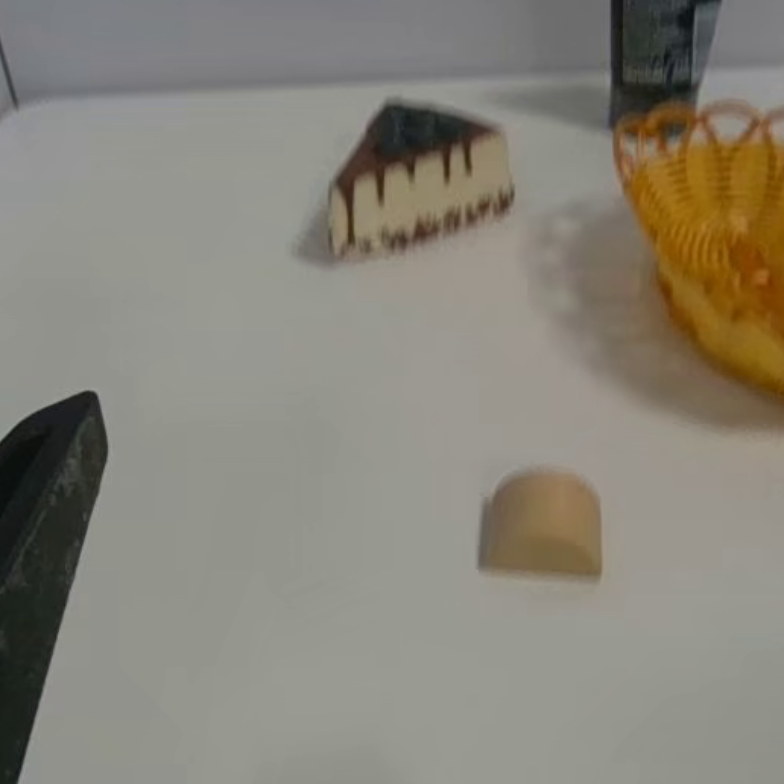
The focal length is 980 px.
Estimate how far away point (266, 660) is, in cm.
29.2
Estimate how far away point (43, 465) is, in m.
0.11
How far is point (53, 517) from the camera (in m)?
0.10
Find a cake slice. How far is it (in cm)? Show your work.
Location: (418, 180)
Endpoints: (402, 103), (425, 241)
Apparent size = √((425 - 402)² + (241 - 103)²) = 140 px
True size ≈ 6.6 cm
Depth = focal length · true size / apparent size = 980 · 6.6 / 140 = 46.2 cm
